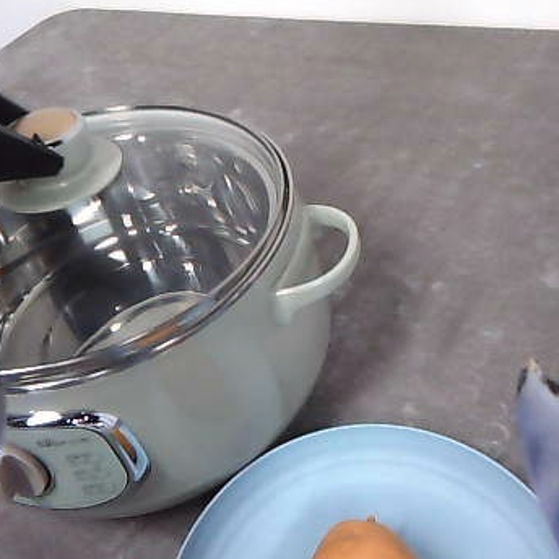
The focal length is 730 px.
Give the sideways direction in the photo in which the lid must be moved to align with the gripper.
Right

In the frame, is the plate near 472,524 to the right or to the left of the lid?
Right

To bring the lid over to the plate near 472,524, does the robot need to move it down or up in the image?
Down

